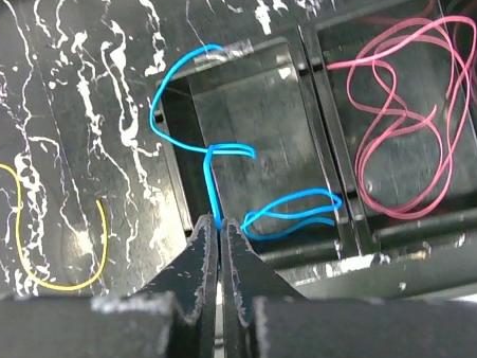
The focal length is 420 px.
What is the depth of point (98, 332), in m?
0.033
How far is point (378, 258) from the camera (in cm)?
35.6
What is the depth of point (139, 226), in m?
0.411
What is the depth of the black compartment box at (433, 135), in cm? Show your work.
Physical span ≈ 17.3 cm
Edges: (397, 0), (460, 233)
Span in pixels = √((460 - 397)² + (233 - 0)²) = 241 px
Depth = focal length × physical span / span in pixels = 420 × 17.3 / 241 = 30.1 cm
